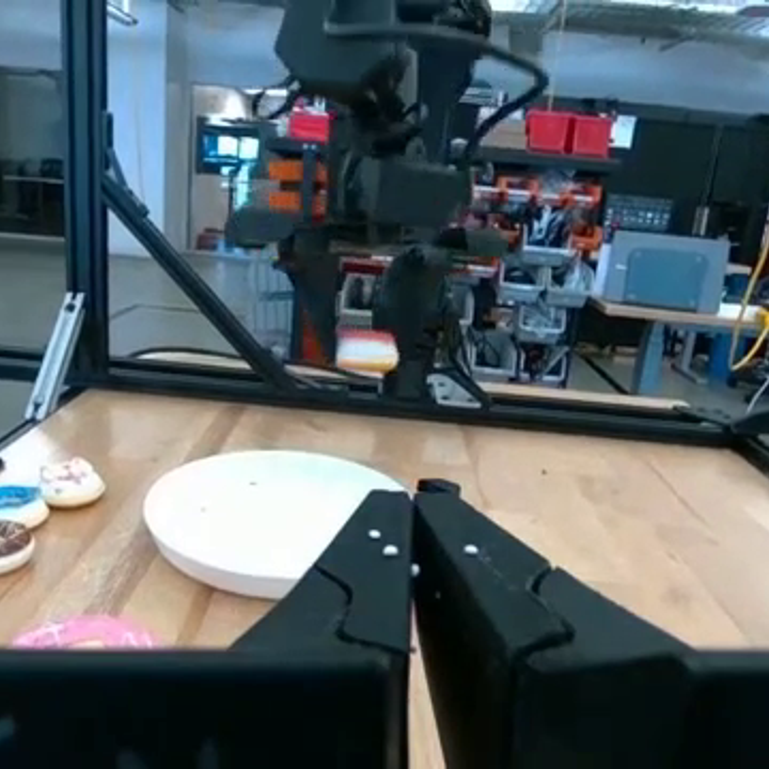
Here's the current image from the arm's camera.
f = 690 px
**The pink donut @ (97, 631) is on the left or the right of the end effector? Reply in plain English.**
To reach the pink donut @ (97, 631), the hand has to go left.

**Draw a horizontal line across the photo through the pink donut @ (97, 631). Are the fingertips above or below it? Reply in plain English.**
The fingertips appear above the pink donut @ (97, 631) in the photo.

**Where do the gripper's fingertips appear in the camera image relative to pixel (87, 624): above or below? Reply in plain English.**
In the camera image, the gripper's fingertips are above pixel (87, 624).

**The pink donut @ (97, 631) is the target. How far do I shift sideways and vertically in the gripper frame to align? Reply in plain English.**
Aligning the claw with the pink donut @ (97, 631) in the gripper's frame takes 13.1 cm left and 17.4 cm down.

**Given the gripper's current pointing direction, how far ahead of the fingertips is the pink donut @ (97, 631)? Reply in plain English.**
Along where the gripper points, the separation between its tips and the pink donut @ (97, 631) is 17.8 cm.

